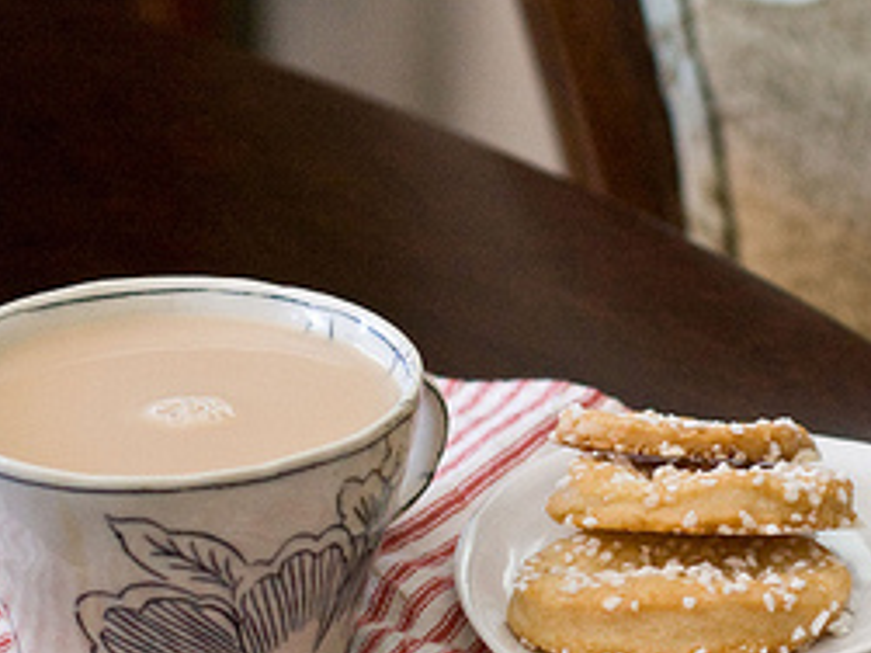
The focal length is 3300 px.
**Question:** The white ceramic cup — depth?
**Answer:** Roughly 0.669 m.

